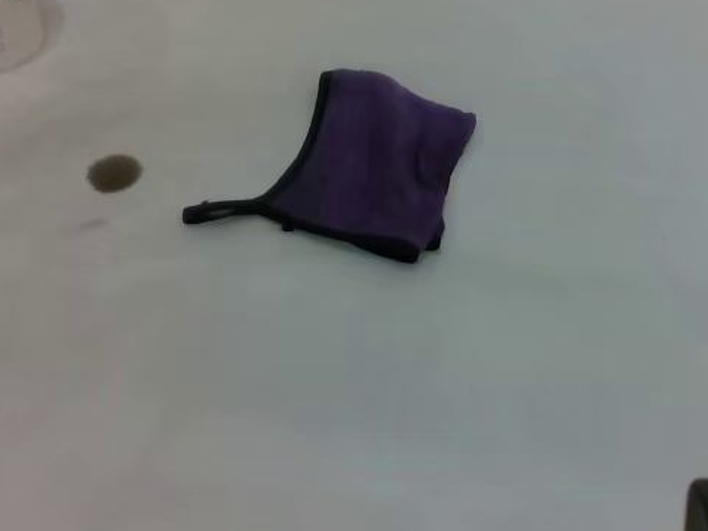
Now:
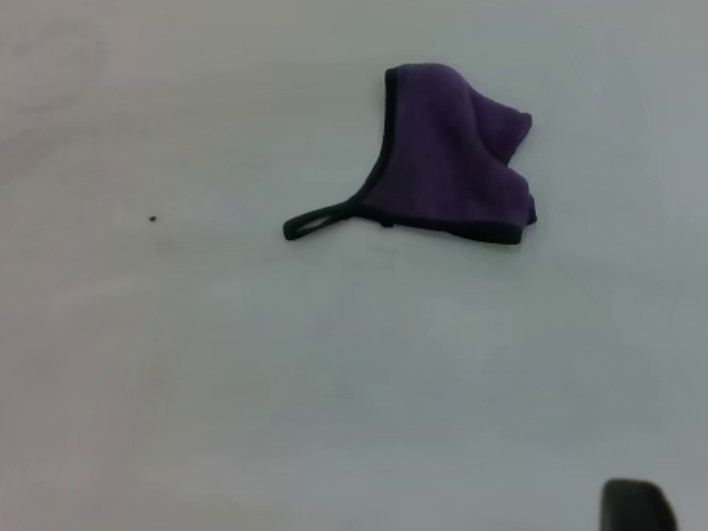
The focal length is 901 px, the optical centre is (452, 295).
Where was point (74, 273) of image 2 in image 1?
[124, 252]
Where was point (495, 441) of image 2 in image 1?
[526, 450]
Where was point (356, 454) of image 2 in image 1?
[389, 452]
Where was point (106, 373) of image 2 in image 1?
[148, 352]
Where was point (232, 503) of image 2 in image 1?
[263, 490]
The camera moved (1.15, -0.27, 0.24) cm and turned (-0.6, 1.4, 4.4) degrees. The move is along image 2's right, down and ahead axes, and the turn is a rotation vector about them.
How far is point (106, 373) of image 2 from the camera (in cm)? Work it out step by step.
In image 1: (148, 352)
Lens distortion: small
Corrected for the turn = (148, 352) rotated by (0.6, -1.4, -4.4) degrees = (128, 367)
Parallax in x = 128 − 106 = 22 px
Pixels from centre = 128 − 452 = -324 px
Depth = (focal length × move right − pixels from centre × move ahead) ÷ parallax = (901 × 1.15 − (-324) × 0.24) ÷ 22 = (1036.15 − (-77.76)) ÷ 22 = 1113.91 ÷ 22 = 50.6 cm
